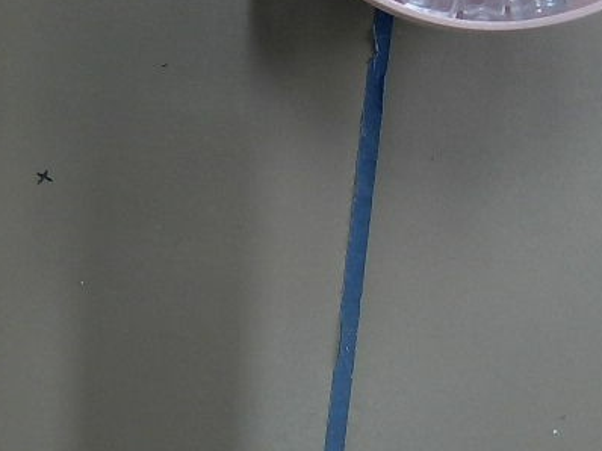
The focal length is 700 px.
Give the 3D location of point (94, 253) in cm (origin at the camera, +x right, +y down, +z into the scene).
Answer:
(-10.8, 1.5, 37.3)

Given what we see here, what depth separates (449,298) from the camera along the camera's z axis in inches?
14.36

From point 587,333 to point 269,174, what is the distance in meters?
0.185

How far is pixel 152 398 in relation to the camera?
0.377 meters

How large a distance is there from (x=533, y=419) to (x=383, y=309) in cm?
9.7

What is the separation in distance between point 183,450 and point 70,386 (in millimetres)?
69

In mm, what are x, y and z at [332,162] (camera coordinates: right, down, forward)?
(16, -33, 363)

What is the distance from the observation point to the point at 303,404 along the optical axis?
37.3cm

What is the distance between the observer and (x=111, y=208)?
0.370 m

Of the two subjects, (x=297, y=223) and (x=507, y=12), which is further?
(x=297, y=223)

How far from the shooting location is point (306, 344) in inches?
14.58

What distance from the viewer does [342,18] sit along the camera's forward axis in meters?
0.357

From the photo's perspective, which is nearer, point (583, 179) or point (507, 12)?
point (507, 12)

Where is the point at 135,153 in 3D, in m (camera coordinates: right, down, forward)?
(-0.087, -0.038, 0.368)

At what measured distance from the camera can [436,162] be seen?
360mm

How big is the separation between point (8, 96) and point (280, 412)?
219mm

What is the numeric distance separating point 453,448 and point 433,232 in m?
0.114

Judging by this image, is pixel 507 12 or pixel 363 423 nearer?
pixel 507 12

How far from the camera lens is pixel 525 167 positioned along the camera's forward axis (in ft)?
1.174

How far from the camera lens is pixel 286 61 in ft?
1.181

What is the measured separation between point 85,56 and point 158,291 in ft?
0.421
